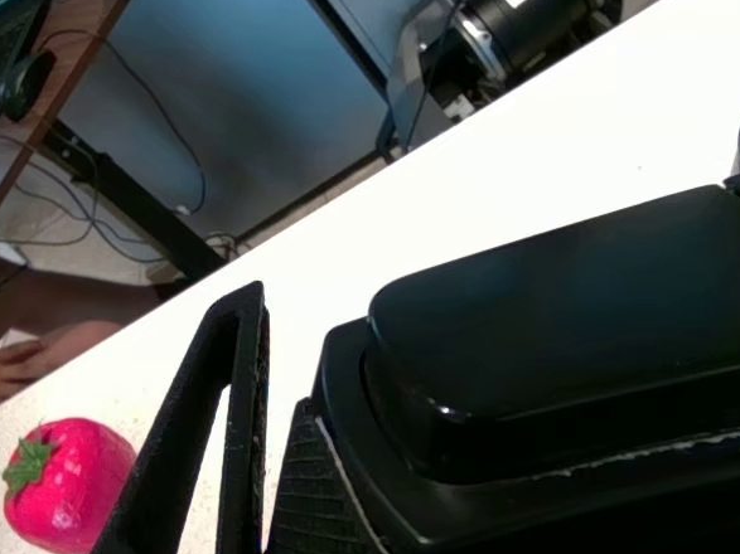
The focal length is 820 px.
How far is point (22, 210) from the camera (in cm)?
156.0
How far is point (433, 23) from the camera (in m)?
1.53
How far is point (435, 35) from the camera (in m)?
1.49
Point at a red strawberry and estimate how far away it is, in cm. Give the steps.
Location: (72, 458)
Endpoints: (32, 543), (92, 422)
Size in the image = √((92 − 32)² + (543 − 422)²) = 135 px
Real size ≈ 7.1 cm
Depth = focal length × real size / size in the image = 820 × 7.1 / 135 = 43.1 cm
